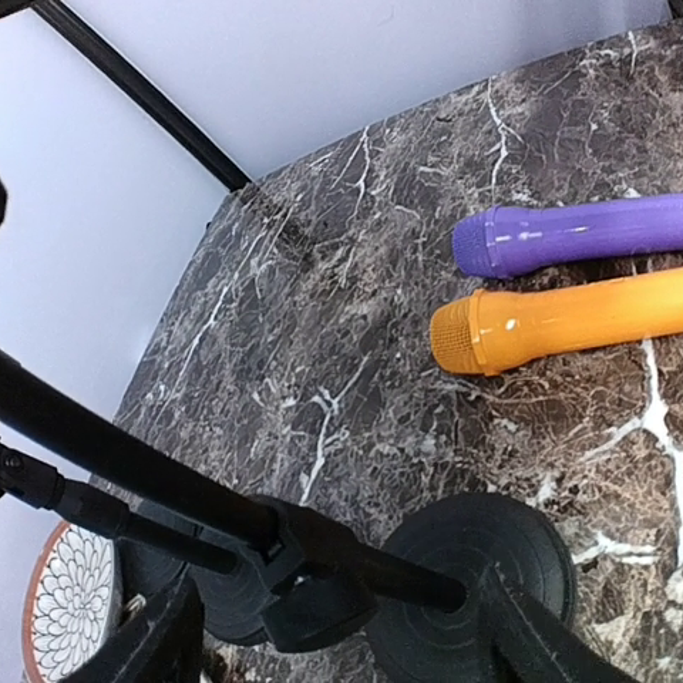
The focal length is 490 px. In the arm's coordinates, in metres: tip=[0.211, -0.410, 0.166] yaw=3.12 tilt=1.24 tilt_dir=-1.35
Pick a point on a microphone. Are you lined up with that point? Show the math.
Microphone: pixel (503, 242)
Spot straight below the gripper: (537, 639)
Offset right in the picture ≈ 0.047 m, ignoring height (the point only appears left of the landing spot because of the viewpoint)
Offset up in the picture ≈ 0.210 m
Picture right, in the arm's axes = (cos(yaw), sin(yaw)) = (cos(3.12), sin(3.12)) = (-1.000, 0.022)
Picture up, in the arm's axes = (-sin(yaw), cos(yaw)) = (-0.022, -1.000)
Move = offset right * picture right + offset up * picture up = 0.047 * (-1.000, 0.022) + 0.210 * (-0.022, -1.000) = (-0.052, -0.209) m
Goal = tip + move = (0.211, -0.410) + (-0.052, -0.209) = (0.159, -0.619) m
Length of the move = sqrt((-0.052)^2 + (-0.209)^2) = 0.215 m
Lined up (within 0.02 m)? 0.215 >= 0.02, so no
